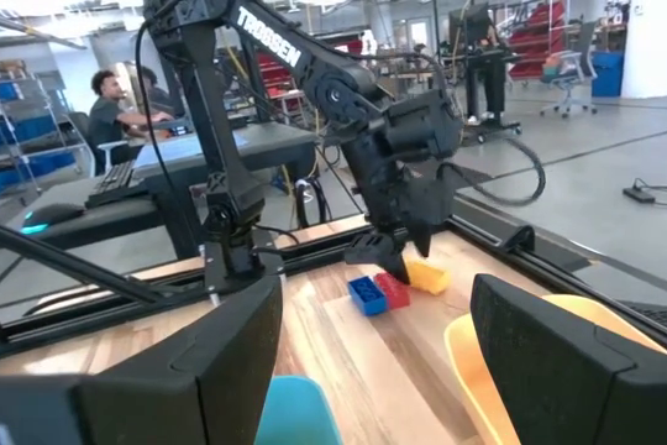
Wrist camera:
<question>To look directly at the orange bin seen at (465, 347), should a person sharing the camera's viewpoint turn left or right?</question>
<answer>Right</answer>
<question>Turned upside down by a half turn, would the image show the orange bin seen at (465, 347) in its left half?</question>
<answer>Yes</answer>
